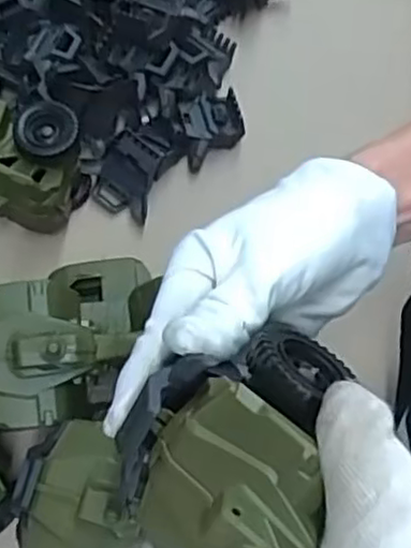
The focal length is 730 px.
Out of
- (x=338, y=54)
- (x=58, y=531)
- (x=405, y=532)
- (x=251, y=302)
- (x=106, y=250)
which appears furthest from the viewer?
(x=338, y=54)

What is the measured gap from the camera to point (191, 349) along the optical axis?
0.256 metres

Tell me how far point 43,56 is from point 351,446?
0.427m

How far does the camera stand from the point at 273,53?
0.782 metres

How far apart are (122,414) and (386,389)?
274 millimetres

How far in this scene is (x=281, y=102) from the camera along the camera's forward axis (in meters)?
0.801

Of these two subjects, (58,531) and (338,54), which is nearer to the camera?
(58,531)

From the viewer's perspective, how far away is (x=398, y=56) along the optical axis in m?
0.795

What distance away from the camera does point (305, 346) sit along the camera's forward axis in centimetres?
27.9

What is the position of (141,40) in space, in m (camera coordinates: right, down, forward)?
(-0.047, -0.171, 0.547)

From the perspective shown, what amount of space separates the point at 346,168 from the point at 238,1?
14.02 inches

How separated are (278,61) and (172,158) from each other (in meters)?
0.282

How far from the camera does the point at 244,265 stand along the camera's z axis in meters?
0.288

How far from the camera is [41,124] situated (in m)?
0.498

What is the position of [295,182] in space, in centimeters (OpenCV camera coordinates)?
(3.9, -3.9, 31.8)

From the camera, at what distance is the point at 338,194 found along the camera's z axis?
30.9 cm

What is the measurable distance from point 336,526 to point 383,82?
2.208 ft

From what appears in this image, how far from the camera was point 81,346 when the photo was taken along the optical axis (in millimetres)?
379

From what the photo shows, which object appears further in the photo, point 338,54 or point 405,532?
point 338,54

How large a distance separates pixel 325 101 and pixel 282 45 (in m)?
0.078

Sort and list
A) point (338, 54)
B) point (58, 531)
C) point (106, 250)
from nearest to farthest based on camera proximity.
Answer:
point (58, 531) < point (106, 250) < point (338, 54)

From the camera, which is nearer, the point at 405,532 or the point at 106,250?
the point at 405,532

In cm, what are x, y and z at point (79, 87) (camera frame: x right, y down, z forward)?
(-9.2, -13.5, 54.0)
